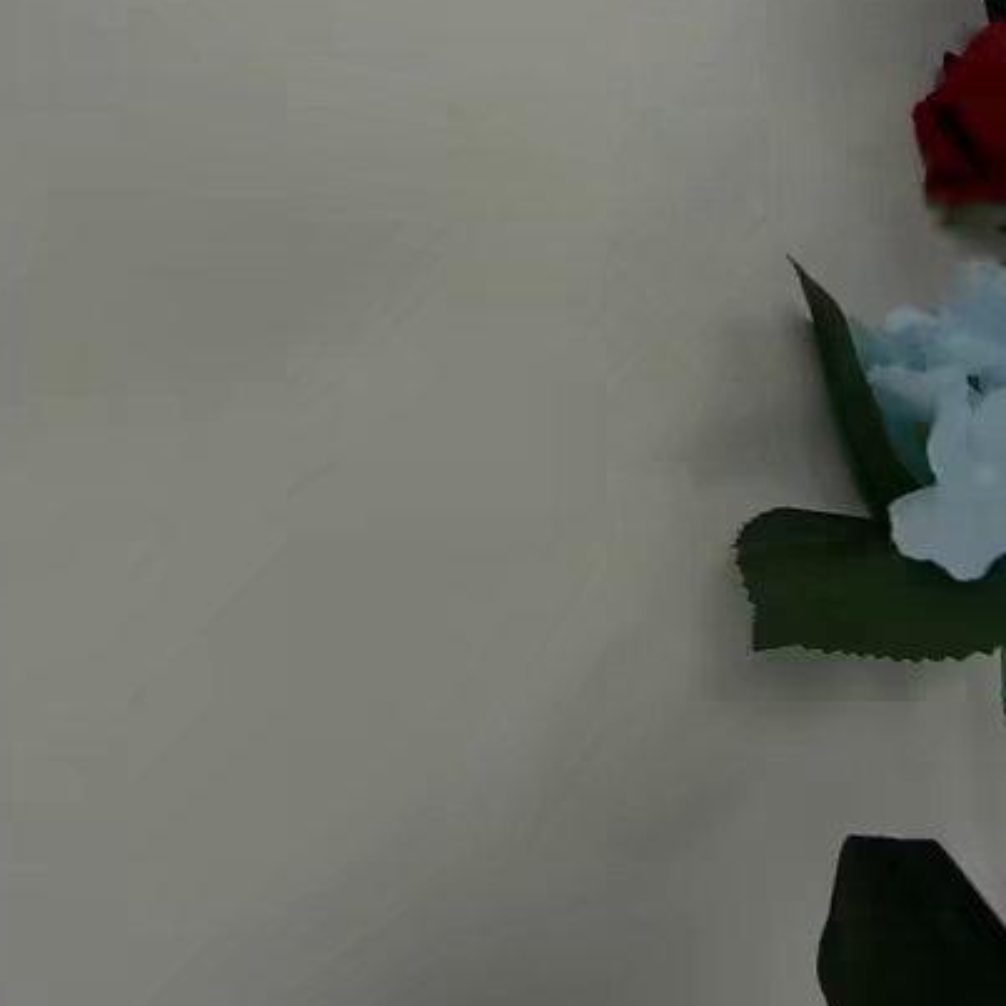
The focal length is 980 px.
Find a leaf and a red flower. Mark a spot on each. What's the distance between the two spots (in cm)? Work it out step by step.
Leaf: at (800, 577), depth ≈ 28.9 cm
Red flower: at (962, 136), depth ≈ 36.3 cm
Difference across the image ≈ 17.6 cm
Depth difference = 36.3 − 28.9 = 7.4 cm
Total distance = √(difference across the image² + depth difference²) = √(17.6² + 7.4²) = 19.1 cm
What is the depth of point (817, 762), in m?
0.317
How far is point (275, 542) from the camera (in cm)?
27.6
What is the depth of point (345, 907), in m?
0.266
